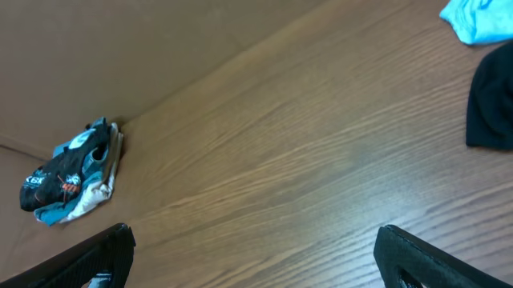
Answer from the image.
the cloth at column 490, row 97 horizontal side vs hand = right
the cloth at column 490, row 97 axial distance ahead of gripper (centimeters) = 24.9
